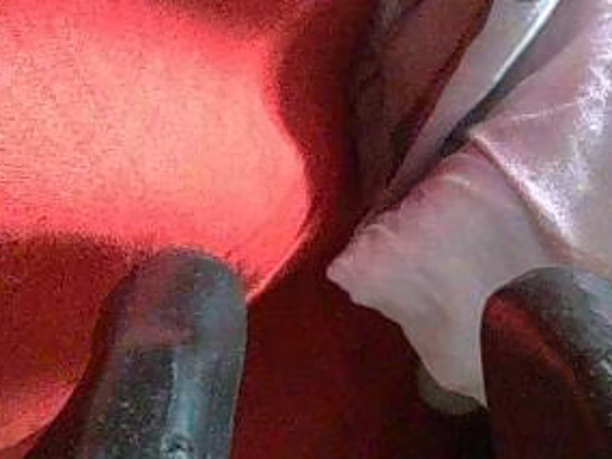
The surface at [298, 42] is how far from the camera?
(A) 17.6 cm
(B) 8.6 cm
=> A
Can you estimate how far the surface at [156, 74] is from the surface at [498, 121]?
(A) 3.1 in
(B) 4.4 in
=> B
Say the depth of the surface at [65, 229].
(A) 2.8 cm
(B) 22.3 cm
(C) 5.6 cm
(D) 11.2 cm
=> D
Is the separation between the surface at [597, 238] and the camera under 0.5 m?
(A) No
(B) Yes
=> B
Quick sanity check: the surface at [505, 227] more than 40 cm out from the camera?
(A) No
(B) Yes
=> A
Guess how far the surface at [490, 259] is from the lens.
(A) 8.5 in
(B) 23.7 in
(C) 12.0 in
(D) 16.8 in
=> A
